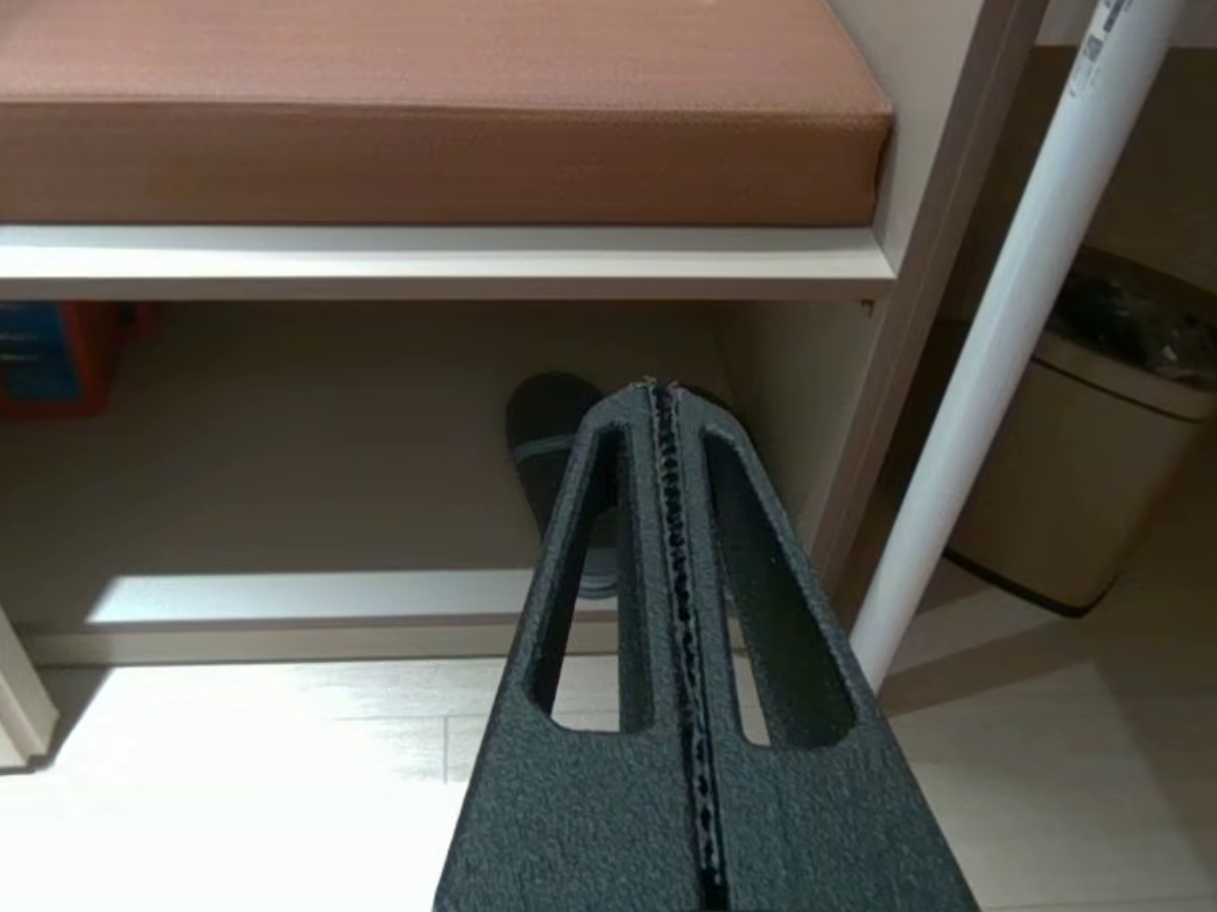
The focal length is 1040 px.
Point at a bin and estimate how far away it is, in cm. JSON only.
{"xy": [1142, 349], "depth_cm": 83.4}
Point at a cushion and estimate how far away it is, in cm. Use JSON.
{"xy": [134, 57], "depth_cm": 64.8}
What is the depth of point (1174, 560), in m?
1.06
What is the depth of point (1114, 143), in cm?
52.7
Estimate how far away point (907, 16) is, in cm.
64.7
